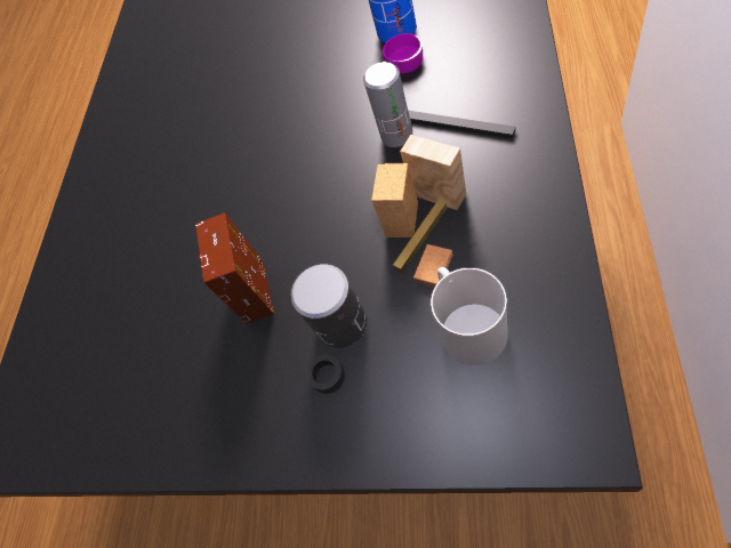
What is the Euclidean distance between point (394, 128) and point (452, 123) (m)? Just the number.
0.099
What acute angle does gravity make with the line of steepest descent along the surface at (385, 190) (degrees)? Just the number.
90
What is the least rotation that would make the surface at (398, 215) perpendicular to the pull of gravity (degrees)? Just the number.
90
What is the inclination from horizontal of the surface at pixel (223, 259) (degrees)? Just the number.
0
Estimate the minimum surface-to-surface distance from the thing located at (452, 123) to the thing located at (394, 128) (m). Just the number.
0.006
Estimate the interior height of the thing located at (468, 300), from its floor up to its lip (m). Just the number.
0.100
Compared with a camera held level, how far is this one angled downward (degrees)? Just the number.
59
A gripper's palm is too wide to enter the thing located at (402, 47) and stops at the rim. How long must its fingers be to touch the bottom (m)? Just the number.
0.025
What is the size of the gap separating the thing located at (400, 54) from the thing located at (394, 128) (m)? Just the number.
0.114
